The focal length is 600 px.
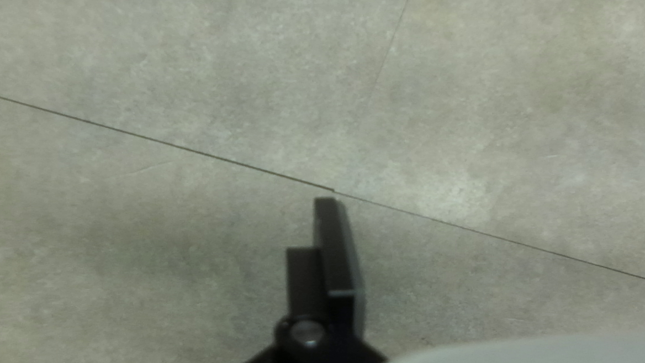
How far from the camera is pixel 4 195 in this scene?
26.4cm

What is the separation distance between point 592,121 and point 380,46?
0.348ft

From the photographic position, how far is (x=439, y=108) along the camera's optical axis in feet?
0.881

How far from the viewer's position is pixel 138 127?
258 millimetres

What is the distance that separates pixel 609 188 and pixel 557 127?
0.045m

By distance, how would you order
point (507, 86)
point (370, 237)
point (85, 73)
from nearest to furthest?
point (85, 73) < point (507, 86) < point (370, 237)

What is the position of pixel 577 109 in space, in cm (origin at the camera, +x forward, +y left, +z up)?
(27.6, -11.5, 3.2)

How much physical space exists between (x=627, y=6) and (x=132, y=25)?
20.5 centimetres

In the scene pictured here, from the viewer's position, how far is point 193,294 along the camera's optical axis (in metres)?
0.296

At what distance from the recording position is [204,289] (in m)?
0.295

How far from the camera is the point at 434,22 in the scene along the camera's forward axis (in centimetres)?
25.3

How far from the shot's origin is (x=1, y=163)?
0.257m

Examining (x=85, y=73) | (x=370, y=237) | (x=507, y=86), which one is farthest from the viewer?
(x=370, y=237)

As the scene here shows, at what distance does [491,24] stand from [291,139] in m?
0.097

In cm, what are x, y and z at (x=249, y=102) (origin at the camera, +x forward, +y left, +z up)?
(25.8, 3.2, 3.4)

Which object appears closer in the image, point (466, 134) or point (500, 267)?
point (466, 134)

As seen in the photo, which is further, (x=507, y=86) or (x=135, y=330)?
(x=135, y=330)

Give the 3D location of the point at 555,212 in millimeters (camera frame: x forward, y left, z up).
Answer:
(297, -114, -15)

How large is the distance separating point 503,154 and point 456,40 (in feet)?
0.197

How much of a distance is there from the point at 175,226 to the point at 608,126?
8.11 inches

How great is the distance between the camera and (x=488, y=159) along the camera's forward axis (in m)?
0.281

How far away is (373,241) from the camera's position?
29.4 centimetres

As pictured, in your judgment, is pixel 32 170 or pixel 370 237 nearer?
pixel 32 170
